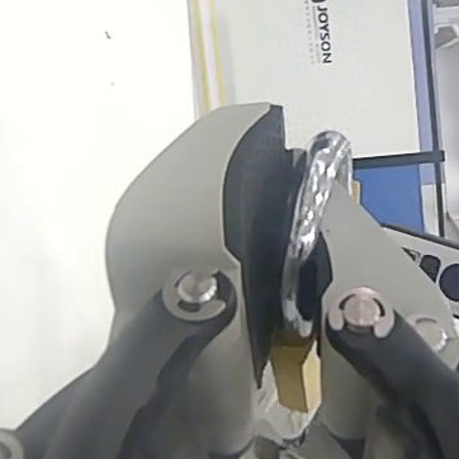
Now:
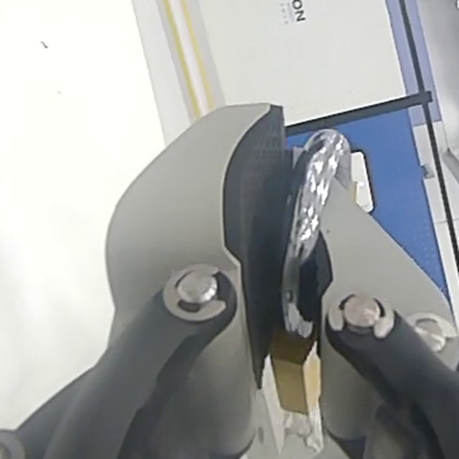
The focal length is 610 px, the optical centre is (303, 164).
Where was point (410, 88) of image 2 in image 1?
[424, 144]
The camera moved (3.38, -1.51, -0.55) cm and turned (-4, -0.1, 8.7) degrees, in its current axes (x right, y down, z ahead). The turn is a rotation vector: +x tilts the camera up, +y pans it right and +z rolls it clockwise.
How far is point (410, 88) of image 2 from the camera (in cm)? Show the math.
Match in image 1: (424, 144)
Lens distortion: small
With the camera's turn undone = (424, 144) rotated by (4, 0.1, -8.7) degrees = (418, 83)
Parallax in x = 418 - 410 = 8 px, too small to triangulate
Depth by eye ≈ 283.3 cm
